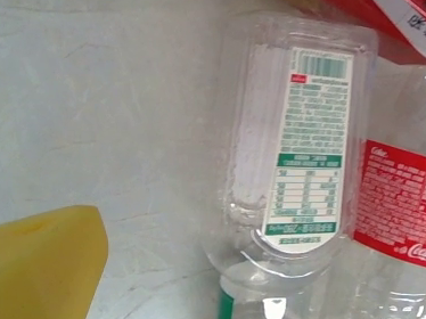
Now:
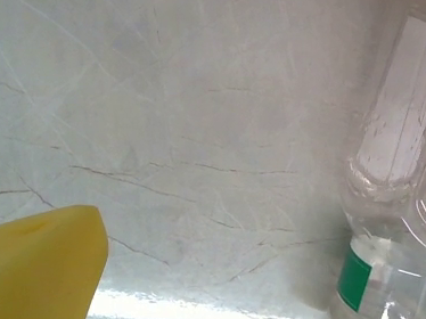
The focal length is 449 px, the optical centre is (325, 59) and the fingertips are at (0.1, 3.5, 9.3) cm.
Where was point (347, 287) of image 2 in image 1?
out of view
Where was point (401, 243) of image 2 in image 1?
[250, 272]
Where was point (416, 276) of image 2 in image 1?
[277, 299]
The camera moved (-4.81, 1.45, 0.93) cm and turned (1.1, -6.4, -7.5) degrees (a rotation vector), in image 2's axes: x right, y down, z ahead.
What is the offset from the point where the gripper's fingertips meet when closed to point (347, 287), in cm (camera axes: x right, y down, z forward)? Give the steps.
Same point in image 1: out of view, so can't triangulate
Estimated depth ≈ 18.2 cm
Right of the camera = (x - centre x) × depth / focal length = (347 - 325) × 18.2 / 449 = 0.9 cm
Down from the camera = (y - centre y) × depth / focal length = (287 - 59) × 18.2 / 449 = 9.2 cm
From the fingertips = (right, down, depth) - fingertips = (0.9, 9.2, 18.2) - (0.1, 3.5, 9.3) = (0.8, 5.7, 8.9) cm
Would closing now pinch that exact spot? no
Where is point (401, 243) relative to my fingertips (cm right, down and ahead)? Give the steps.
Same point in image 1: (250, 272)
Lens distortion: small
Without the rotation = (250, 272) rotated by (-1.1, 6.4, 7.5) degrees = (273, 271)
Parallax in x = 273 - 401 = -128 px
Pixels from centre = 273 - 325 = -52 px
Depth = (focal length × move right - pixels from centre × move ahead) / parallax = (449 × (-4.81) - (-52) × 0.93) / (-128) = (-2159.69 - (-48.36)) / (-128) = -2111.33 / (-128) = 16.5 cm
Right of the camera = (x - centre x) × depth / focal length = (401 - 325) × 16.5 / 449 = 2.8 cm
Down from the camera = (y - centre y) × depth / focal length = (243 - 59) × 16.5 / 449 = 6.8 cm
From the fingertips = (right, down, depth) - fingertips = (2.8, 6.8, 16.5) - (0.1, 3.5, 9.3) = (2.7, 3.3, 7.2) cm
Would closing now pinch that exact spot? no
